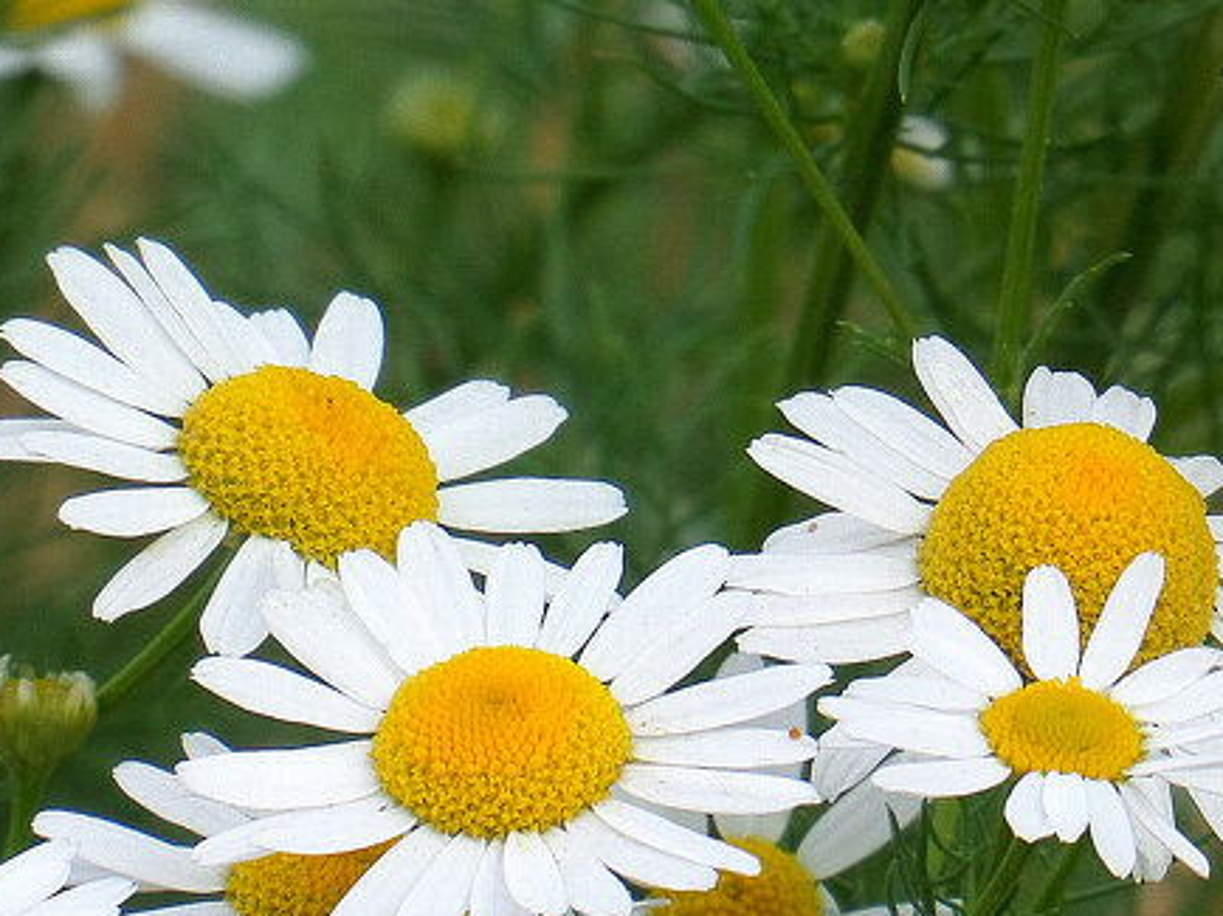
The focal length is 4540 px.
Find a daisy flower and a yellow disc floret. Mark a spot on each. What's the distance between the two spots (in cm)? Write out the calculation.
Daisy flower: at (1015, 522), depth ≈ 22.3 cm
Yellow disc floret: at (1072, 531), depth ≈ 22.2 cm
Difference in the image plane ≈ 0.3 cm
Depth difference = 22.3 − 22.2 = 0.1 cm
Total distance = √(difference in the image plane² + depth difference²) = √(0.3² + 0.1²) = 0.3 cm
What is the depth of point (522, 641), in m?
0.223
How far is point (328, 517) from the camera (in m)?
0.231
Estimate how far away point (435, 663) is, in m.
0.220
